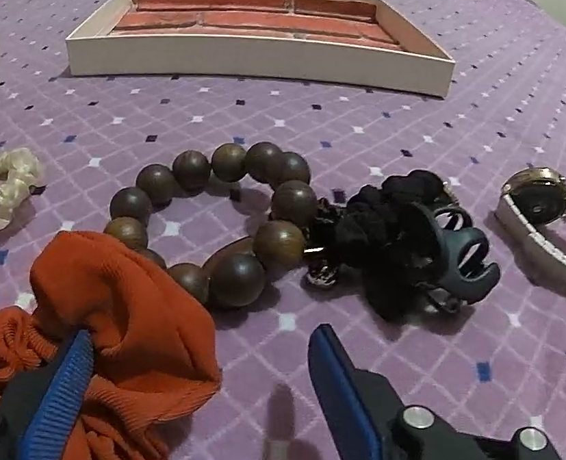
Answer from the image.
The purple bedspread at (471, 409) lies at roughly 5.6 in from the camera.
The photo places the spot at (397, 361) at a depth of 6.1 in.
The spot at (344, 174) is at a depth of 9.2 in.
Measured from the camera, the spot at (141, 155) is 9.1 in away.
